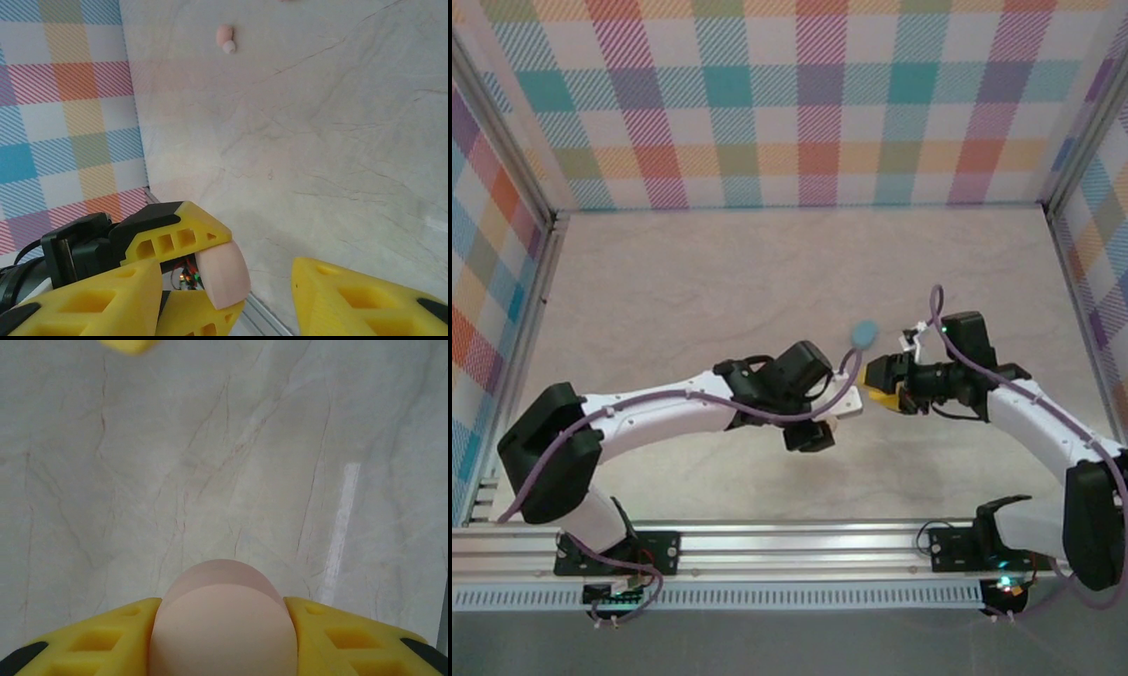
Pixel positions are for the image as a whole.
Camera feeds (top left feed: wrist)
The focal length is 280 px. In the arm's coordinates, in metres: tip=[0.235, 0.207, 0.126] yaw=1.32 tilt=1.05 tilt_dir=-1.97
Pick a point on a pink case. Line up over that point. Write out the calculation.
Pink case: at (223, 272)
Going straight down, the gripper lands at: (413, 194)
Error right in the picture ~ -0.045 m
Error up in the picture ~ -0.042 m
Picture right, in the arm's axes = (cos(yaw), sin(yaw)) = (cos(1.32), sin(1.32)) = (0.248, 0.969)
Picture up, in the arm's axes = (-sin(yaw), cos(yaw)) = (-0.969, 0.248)
Move = error right * picture right + error up * picture up = -0.045 * (0.248, 0.969) + (-0.042) * (-0.969, 0.248) = (0.030, -0.054) m
Target = tip + move = (0.235, 0.207) + (0.030, -0.054) = (0.265, 0.153) m
Distance to move = sqrt(0.030**2 + (-0.054)**2) = 0.062 m
Lined up already (within 0.02 m)? 0.062 >= 0.02, so no
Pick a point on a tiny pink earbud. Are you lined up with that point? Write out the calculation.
Tiny pink earbud: at (225, 36)
Going straight down, the gripper lands at: (413, 194)
Error right in the picture ~ -0.178 m
Error up in the picture ~ 0.097 m
Picture right, in the arm's axes = (cos(yaw), sin(yaw)) = (cos(1.32), sin(1.32)) = (0.248, 0.969)
Picture up, in the arm's axes = (-sin(yaw), cos(yaw)) = (-0.969, 0.248)
Move = error right * picture right + error up * picture up = -0.178 * (0.248, 0.969) + 0.097 * (-0.969, 0.248) = (-0.138, -0.148) m
Target = tip + move = (0.235, 0.207) + (-0.138, -0.148) = (0.097, 0.059) m
Distance to move = sqrt((-0.138)**2 + (-0.148)**2) = 0.202 m
Lined up (within 0.02 m)? 0.202 >= 0.02, so no
